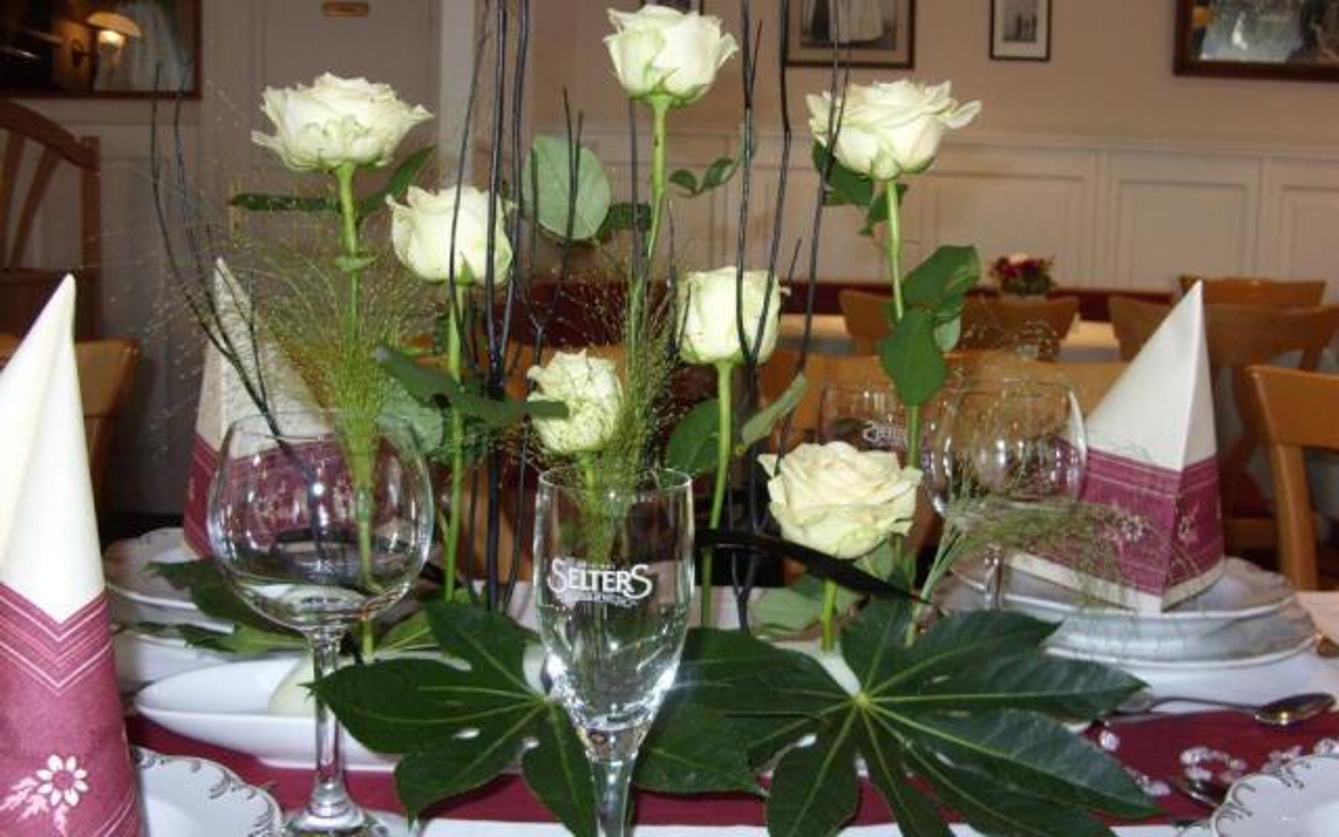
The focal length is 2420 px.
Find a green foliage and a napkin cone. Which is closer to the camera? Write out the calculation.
Green foliage: pixel (511, 718), depth ≈ 138.9 cm
Napkin cone: pixel (1153, 473), depth ≈ 179.9 cm
Compare the depths: 138.9 < 179.9
Closer: green foliage
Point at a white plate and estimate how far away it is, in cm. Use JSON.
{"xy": [1185, 614], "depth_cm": 177.4}
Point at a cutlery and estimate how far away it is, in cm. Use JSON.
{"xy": [1260, 712], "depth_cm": 166.1}
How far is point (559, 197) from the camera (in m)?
1.515
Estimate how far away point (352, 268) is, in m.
1.475
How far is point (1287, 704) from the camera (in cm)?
167.2
